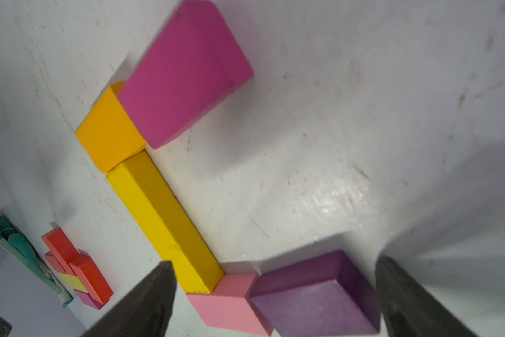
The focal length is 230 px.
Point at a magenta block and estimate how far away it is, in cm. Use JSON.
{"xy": [193, 67], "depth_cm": 7.9}
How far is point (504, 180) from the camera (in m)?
0.066
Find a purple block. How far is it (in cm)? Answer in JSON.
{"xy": [313, 297], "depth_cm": 10.2}
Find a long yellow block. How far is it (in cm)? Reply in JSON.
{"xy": [136, 179], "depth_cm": 13.0}
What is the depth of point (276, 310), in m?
0.118
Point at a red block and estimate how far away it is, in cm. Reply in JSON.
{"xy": [82, 264], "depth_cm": 28.2}
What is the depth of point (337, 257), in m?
0.101
